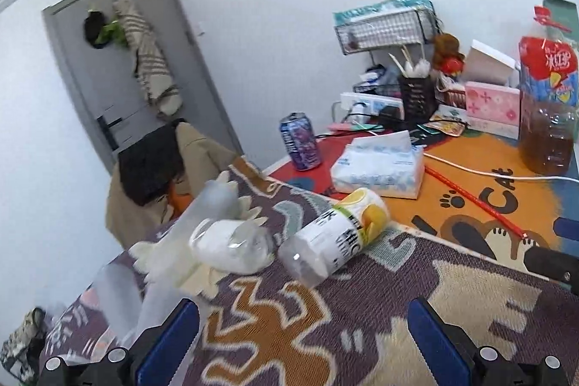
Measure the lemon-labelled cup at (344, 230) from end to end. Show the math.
Real size ≈ 13.8 cm
Opposite edges: (289, 272), (383, 201)
Size in pixels = √((383 − 289)² + (272 − 201)²) = 118 px
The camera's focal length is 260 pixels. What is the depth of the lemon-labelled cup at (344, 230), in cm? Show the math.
Depth = focal length × real size ÷ size in pixels = 260 × 13.8 ÷ 118 = 30.4 cm
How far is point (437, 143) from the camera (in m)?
0.488
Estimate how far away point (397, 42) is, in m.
0.505
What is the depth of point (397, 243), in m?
0.312
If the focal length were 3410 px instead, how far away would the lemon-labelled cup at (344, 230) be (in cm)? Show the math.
Depth = focal length × real size ÷ size in pixels = 3410 × 13.8 ÷ 118 = 398.8 cm
